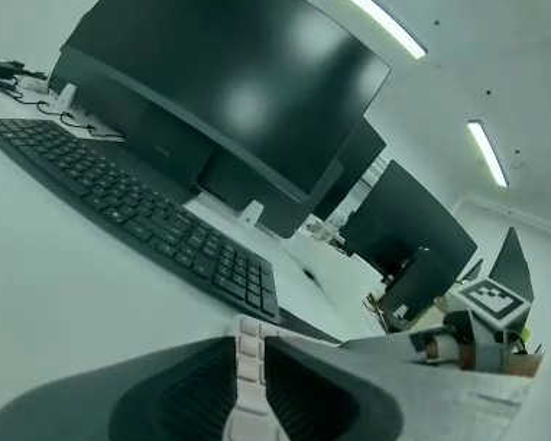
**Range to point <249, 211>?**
49.9 cm

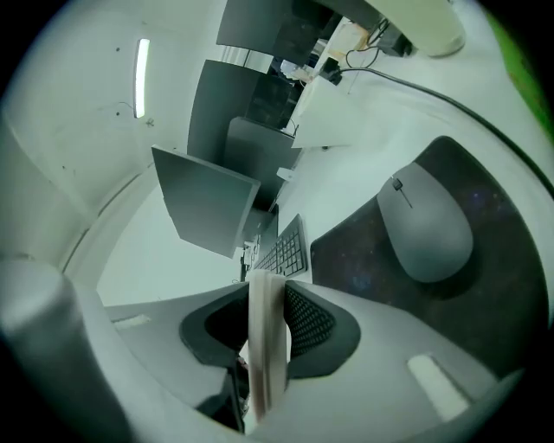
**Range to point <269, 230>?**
52.3 cm

